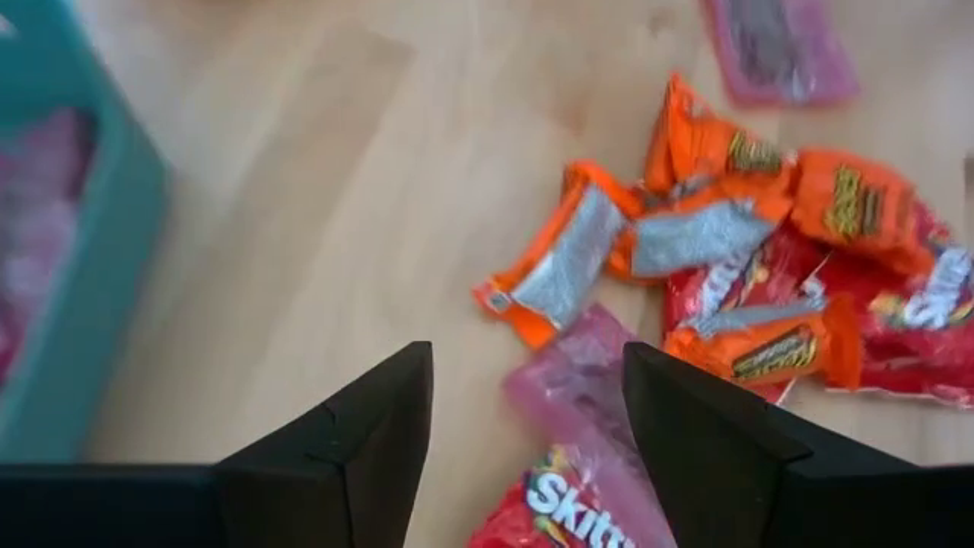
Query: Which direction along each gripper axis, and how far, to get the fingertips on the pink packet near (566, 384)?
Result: 1.9 cm right / 4.9 cm down / 7.1 cm forward
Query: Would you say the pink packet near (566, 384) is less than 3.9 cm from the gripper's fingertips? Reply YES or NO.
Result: NO
